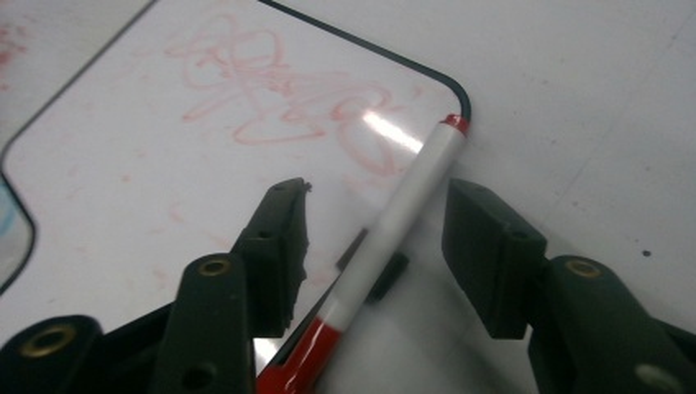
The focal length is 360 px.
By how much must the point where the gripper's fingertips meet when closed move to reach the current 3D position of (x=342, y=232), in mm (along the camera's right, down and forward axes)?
(-11, 6, 11)

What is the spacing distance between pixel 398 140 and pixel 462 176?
2.6 centimetres

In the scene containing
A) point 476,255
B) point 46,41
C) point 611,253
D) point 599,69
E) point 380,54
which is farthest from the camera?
point 46,41

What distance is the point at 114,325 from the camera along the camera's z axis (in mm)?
135

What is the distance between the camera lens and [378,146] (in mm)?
132

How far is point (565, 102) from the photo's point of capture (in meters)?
0.123

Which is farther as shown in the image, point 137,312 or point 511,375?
point 137,312

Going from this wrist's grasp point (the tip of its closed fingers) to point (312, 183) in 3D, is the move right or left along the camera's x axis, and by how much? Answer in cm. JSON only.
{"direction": "left", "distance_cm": 2.2}

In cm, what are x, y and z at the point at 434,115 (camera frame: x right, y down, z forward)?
(3.2, -3.0, 13.1)

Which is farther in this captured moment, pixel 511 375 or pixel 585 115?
pixel 585 115

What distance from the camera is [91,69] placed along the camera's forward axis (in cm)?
20.5

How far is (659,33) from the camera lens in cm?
12.4

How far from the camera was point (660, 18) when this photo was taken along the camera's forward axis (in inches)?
4.95

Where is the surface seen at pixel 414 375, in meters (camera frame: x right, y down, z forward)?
(0.020, 0.053, 0.105)

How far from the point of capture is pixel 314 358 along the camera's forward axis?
105 millimetres

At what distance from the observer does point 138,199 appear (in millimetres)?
155

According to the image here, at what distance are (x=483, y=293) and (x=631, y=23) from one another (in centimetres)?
12.1

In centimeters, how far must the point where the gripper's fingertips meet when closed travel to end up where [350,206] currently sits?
1.6

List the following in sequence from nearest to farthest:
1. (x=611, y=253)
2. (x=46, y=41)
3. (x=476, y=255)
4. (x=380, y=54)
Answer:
(x=476, y=255)
(x=611, y=253)
(x=380, y=54)
(x=46, y=41)

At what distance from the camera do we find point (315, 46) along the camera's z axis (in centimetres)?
16.2

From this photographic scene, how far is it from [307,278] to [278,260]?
0.050 metres

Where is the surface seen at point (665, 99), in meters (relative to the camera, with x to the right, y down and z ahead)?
(0.103, -0.032, 0.115)

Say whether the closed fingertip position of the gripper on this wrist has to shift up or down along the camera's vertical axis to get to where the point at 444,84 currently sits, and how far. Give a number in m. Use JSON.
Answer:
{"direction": "up", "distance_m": 0.049}

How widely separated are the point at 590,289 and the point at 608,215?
0.194ft

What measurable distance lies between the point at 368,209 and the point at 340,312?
3.6cm

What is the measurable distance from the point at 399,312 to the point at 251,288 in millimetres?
56

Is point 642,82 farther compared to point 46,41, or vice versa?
point 46,41
